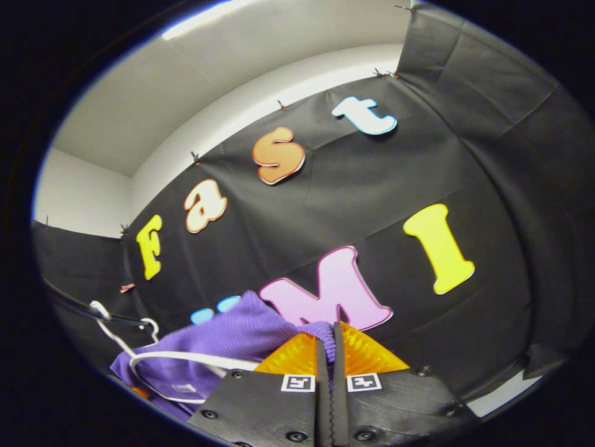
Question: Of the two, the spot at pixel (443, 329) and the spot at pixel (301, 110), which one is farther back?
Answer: the spot at pixel (301, 110)

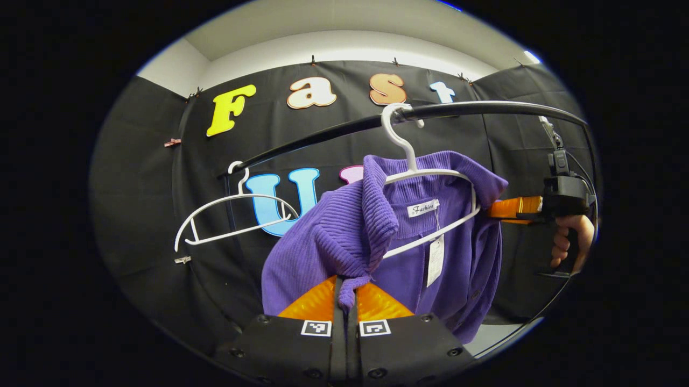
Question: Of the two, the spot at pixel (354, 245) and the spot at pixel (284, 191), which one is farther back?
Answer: the spot at pixel (284, 191)

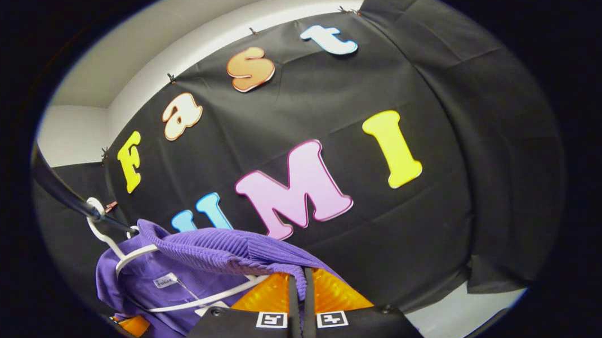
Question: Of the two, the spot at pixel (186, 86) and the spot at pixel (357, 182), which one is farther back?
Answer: the spot at pixel (186, 86)

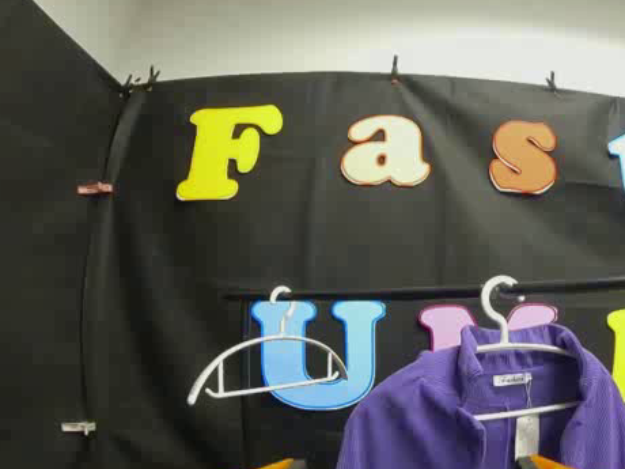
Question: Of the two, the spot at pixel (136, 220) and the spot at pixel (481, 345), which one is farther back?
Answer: the spot at pixel (136, 220)

